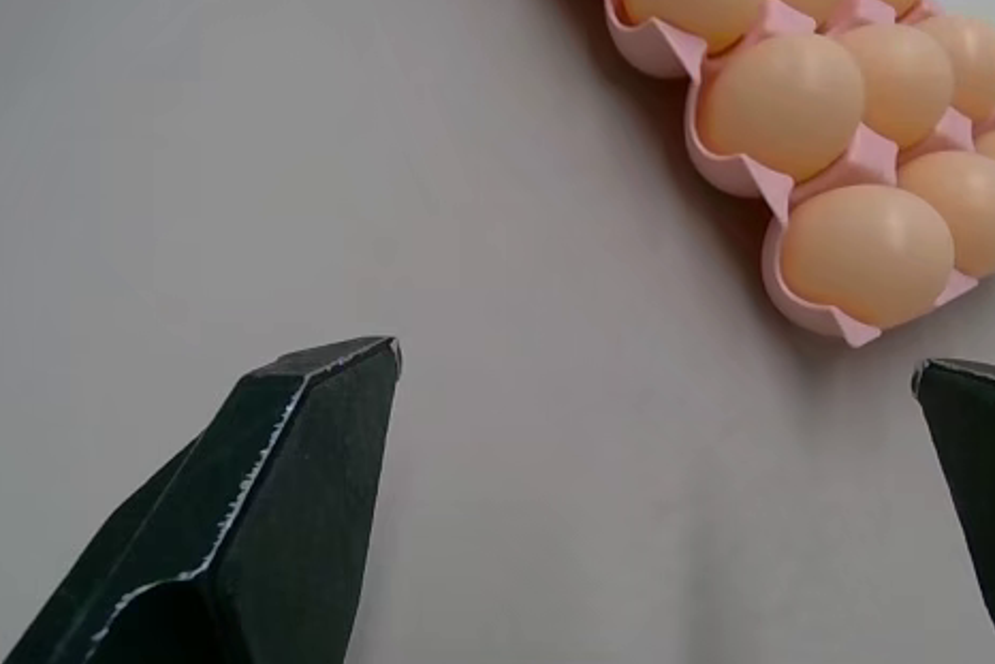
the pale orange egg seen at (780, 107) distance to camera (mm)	223
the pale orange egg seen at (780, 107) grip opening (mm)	40
